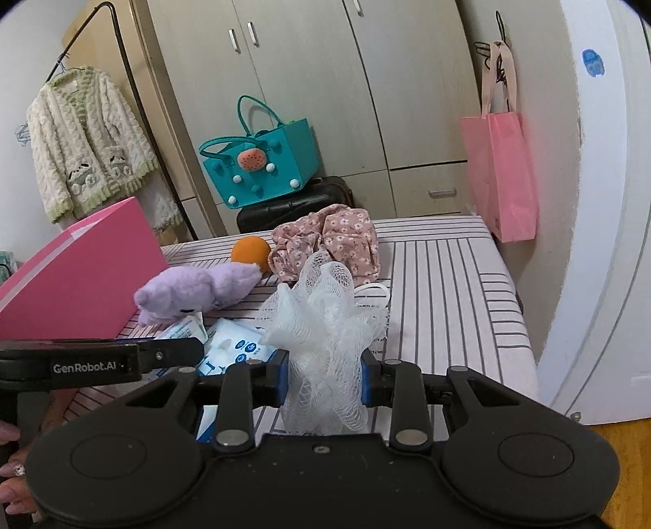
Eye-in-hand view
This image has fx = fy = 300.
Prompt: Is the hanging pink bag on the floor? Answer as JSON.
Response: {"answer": false}

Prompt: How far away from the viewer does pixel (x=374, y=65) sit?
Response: 29.8 inches

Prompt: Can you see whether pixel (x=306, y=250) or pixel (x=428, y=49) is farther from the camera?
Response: Pixel (x=428, y=49)

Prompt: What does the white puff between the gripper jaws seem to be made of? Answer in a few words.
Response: Soft mesh netting

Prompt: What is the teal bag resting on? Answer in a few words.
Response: A black case

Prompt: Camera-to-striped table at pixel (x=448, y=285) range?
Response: 8.5 inches

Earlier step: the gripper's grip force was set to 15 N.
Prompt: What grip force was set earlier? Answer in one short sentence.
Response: The grip force was set to 15 N.

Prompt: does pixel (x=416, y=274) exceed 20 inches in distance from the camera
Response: Nope

